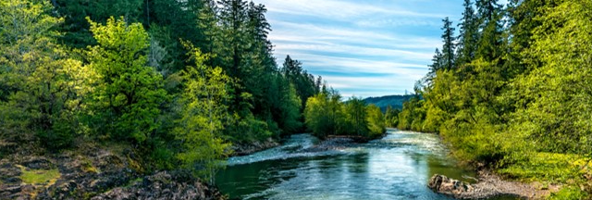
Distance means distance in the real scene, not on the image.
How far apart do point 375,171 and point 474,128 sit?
32.8ft

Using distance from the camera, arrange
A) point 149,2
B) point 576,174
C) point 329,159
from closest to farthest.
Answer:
point 576,174
point 329,159
point 149,2

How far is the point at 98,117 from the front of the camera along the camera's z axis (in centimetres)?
1997

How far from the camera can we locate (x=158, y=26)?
50.9 metres

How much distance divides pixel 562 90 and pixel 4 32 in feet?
99.3

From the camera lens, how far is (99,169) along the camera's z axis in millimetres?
16588

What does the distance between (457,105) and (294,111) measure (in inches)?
1897

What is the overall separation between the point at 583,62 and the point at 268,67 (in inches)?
2560

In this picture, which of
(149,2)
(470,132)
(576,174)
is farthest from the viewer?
(149,2)

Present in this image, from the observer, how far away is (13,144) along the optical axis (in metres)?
15.9

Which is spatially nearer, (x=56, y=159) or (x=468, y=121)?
(x=56, y=159)

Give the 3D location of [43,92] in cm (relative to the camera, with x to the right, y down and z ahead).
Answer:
(-1193, -32, 1708)

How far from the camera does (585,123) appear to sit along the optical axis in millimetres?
10832

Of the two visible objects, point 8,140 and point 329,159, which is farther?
point 329,159

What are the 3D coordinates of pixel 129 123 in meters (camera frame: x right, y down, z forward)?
(-9.74, 1.46, 20.62)

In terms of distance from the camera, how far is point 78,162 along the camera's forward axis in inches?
644

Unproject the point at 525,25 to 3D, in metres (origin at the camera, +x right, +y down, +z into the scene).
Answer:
(21.94, -7.09, 28.61)

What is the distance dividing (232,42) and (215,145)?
34.9 metres

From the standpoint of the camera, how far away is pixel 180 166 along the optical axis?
22060 mm

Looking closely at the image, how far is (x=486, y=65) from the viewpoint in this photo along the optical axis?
2975cm

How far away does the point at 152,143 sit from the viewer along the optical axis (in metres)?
22.2

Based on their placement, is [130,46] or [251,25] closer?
[130,46]

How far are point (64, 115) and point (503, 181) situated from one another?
90.2 ft
